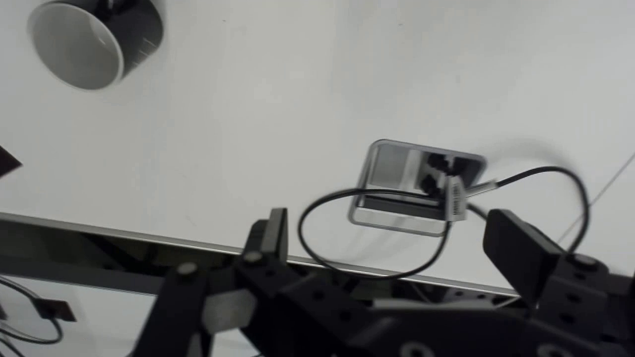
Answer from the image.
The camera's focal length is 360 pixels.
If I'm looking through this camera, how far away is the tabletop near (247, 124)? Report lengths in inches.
18.4
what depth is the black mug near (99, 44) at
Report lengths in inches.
16.1
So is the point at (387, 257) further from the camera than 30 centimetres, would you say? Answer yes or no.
yes
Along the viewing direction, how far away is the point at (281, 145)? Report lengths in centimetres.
48.4
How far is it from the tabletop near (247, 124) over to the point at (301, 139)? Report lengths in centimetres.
7.2
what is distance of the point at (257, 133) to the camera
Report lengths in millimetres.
474
